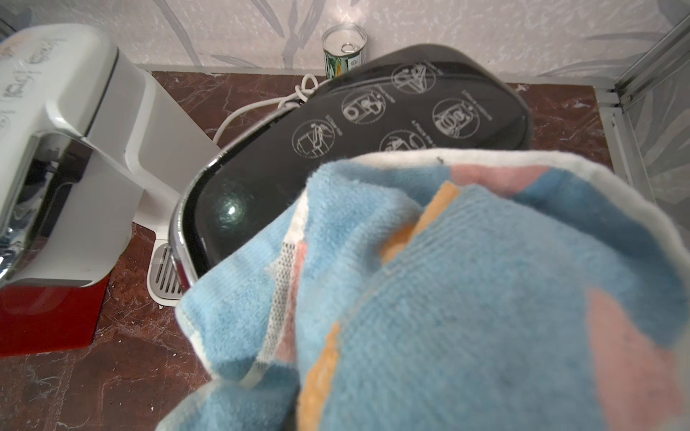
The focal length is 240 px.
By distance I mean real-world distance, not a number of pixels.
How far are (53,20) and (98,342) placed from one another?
0.597 metres

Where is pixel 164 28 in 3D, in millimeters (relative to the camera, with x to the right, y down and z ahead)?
(-334, -339, 467)

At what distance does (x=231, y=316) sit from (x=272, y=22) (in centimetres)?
50.3

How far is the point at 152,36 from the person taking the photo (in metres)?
0.483

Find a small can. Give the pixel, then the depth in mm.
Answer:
(345, 47), 397 mm

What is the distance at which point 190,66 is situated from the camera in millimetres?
526

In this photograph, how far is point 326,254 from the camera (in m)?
0.065

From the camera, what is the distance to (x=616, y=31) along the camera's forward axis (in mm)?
367

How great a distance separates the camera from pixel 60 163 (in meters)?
0.158

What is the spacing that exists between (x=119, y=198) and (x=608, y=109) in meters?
0.681

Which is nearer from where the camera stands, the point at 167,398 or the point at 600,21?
the point at 167,398

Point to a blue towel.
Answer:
(447, 280)

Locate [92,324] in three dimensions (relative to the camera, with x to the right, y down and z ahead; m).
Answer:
(-0.345, 0.141, 0.341)

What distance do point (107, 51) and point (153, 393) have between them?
359mm

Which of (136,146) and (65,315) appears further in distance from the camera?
(65,315)

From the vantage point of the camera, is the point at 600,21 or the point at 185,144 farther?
the point at 600,21

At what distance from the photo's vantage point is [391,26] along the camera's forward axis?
40.8 centimetres

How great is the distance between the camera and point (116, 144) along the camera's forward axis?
0.191 metres

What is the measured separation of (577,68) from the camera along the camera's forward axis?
42.2 centimetres
